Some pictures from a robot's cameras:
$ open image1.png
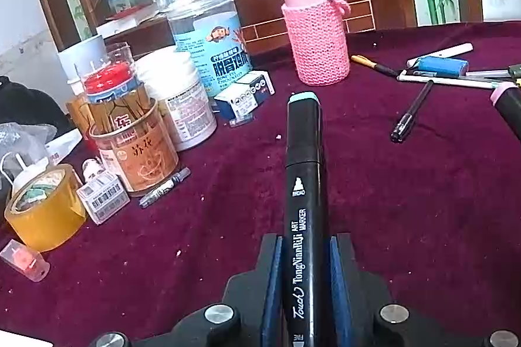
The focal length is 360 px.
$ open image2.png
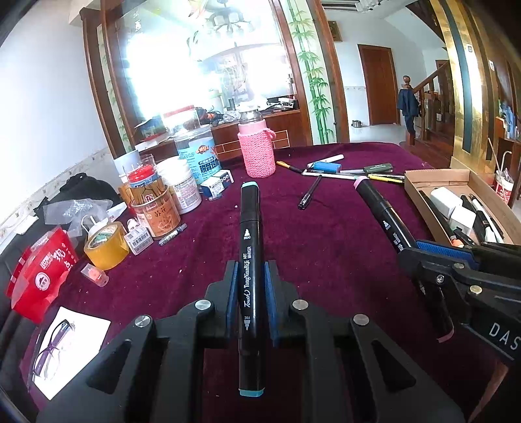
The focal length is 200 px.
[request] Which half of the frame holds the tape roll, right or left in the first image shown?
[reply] Left.
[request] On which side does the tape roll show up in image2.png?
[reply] Left.
